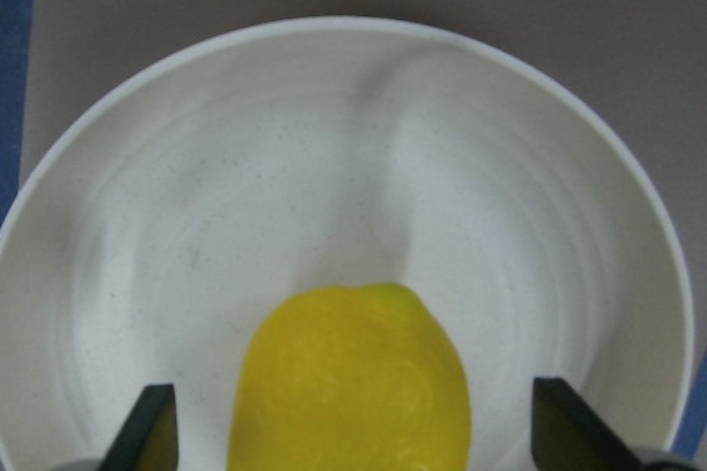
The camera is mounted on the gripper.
1. does the gripper's pointing line pass within 3.6 centimetres of the bowl at (x=288, y=157)
no
